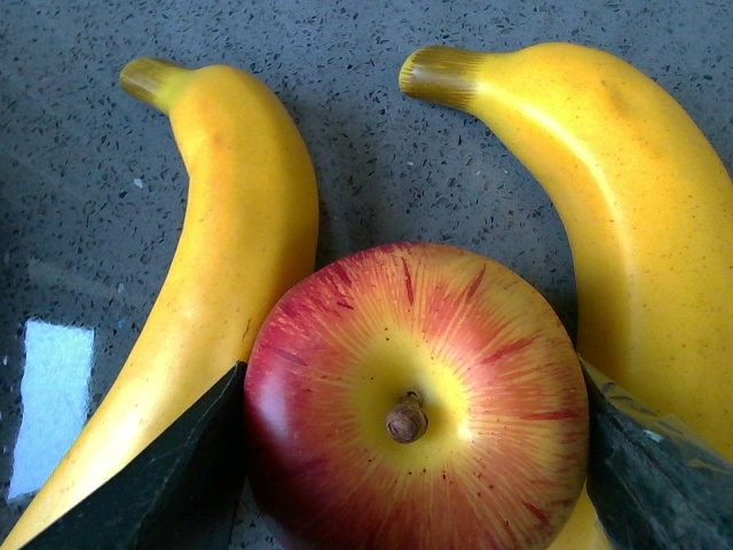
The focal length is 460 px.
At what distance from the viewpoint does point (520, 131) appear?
0.458 feet

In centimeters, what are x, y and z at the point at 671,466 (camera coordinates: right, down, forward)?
(4.4, 2.7, 6.5)

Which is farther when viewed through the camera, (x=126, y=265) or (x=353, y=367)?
(x=126, y=265)

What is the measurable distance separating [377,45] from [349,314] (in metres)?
0.133

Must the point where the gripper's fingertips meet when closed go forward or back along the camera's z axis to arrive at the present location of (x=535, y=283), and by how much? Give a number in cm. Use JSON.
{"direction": "forward", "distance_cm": 4.7}

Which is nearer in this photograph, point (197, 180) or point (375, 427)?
point (375, 427)

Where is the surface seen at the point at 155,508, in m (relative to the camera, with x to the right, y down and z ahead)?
(-0.028, 0.030, 0.060)

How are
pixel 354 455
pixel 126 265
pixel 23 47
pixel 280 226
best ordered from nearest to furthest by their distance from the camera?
pixel 354 455 < pixel 280 226 < pixel 126 265 < pixel 23 47

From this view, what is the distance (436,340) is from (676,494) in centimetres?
3.9

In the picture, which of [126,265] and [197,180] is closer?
[197,180]

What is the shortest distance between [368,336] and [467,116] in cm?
11.5

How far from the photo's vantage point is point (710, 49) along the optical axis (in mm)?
168

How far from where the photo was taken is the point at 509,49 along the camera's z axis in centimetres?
17.1

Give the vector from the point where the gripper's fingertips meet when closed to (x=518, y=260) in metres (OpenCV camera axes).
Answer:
(0.041, -0.028, 0.048)

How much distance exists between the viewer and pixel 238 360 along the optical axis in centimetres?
10.7

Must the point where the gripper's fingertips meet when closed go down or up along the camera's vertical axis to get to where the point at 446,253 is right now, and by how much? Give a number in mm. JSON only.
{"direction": "up", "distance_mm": 27}

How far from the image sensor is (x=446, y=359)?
78mm

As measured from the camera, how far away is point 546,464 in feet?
0.240

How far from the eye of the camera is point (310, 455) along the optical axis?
0.247 ft

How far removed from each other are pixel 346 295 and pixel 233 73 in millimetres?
95

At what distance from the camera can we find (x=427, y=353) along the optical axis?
79 mm

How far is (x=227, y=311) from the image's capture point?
0.109m

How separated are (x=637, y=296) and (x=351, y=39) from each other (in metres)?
0.136

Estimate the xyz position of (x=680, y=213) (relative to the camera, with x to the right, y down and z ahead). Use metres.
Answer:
(0.079, -0.017, 0.114)

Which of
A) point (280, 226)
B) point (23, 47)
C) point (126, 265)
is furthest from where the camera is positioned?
point (23, 47)

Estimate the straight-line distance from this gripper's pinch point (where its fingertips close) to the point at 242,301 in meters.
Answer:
0.043

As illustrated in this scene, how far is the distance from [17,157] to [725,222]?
0.228 m
